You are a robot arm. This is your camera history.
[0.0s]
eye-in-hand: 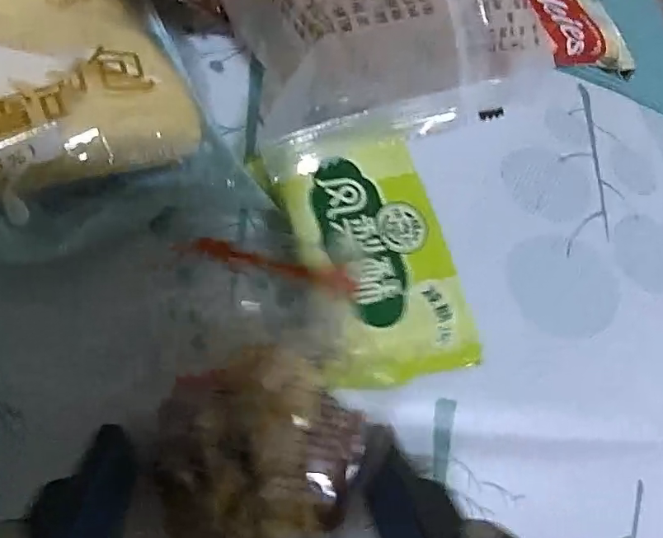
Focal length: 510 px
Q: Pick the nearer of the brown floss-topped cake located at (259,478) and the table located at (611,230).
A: brown floss-topped cake
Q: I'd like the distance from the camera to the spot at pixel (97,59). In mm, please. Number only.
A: 112
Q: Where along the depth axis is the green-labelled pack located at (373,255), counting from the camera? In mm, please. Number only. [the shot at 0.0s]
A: 122
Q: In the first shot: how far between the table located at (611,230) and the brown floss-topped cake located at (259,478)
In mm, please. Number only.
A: 142
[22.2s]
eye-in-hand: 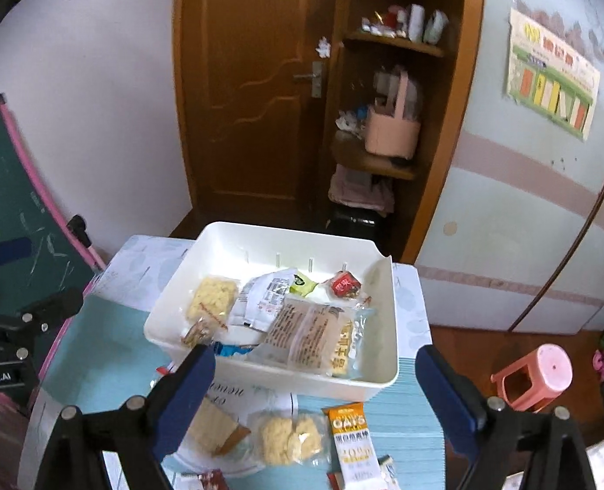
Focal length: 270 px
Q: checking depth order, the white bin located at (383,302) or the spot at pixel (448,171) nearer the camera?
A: white bin located at (383,302)
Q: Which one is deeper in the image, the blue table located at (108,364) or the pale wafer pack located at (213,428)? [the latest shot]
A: blue table
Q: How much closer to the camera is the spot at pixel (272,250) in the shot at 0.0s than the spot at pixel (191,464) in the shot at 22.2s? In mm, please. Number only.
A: 87
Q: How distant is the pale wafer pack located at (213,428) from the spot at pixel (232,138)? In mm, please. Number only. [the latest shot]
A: 1434
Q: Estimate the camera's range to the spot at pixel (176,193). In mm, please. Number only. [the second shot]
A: 1498
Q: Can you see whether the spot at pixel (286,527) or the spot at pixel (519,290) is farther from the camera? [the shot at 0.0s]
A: spot at pixel (519,290)
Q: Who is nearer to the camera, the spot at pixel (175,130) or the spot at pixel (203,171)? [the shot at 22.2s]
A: spot at pixel (175,130)
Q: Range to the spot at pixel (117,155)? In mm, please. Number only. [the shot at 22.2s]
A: 952
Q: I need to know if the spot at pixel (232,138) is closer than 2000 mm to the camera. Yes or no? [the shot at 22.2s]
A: yes
